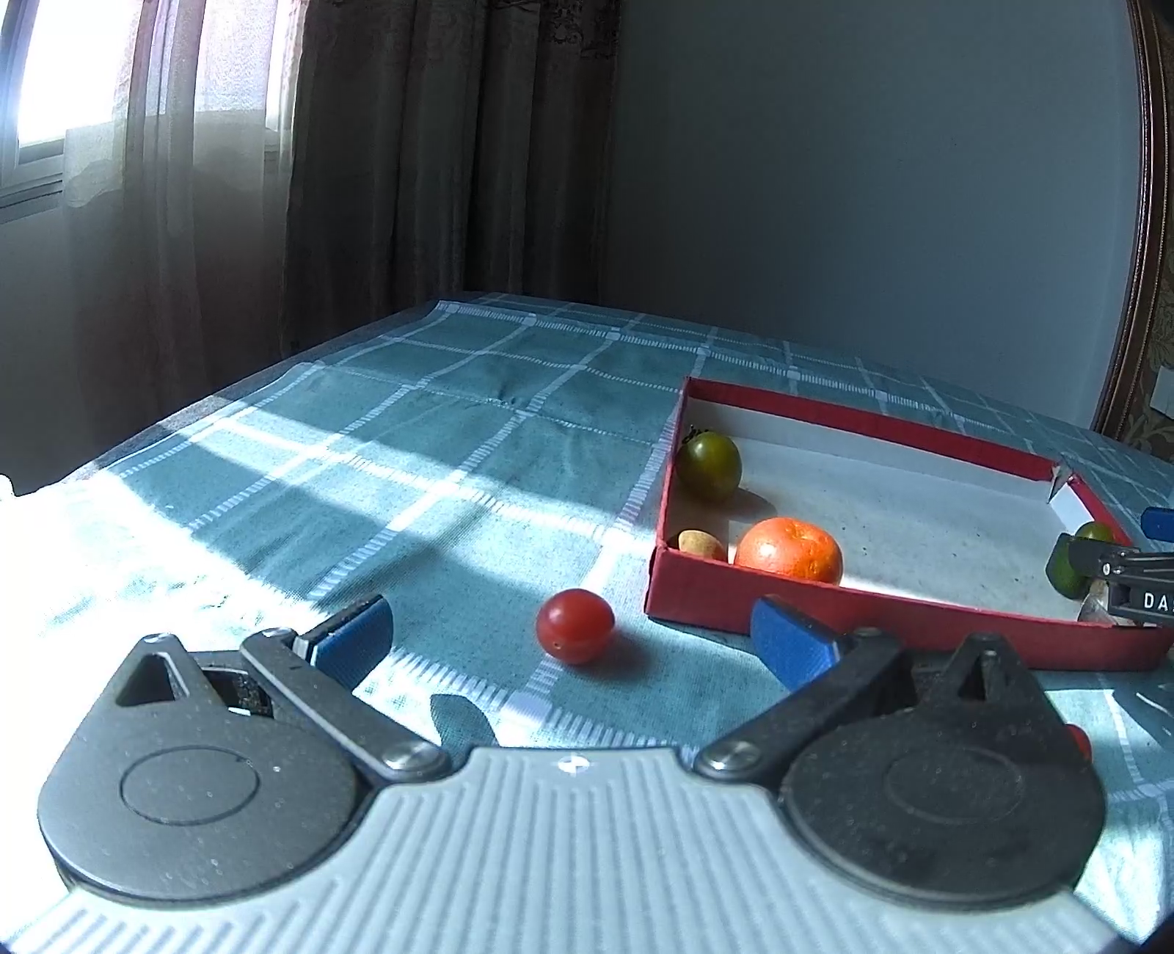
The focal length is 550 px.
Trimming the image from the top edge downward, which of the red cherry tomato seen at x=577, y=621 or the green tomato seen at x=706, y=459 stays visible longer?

the red cherry tomato

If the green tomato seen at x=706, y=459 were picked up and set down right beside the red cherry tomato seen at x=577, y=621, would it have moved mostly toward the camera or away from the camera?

toward the camera

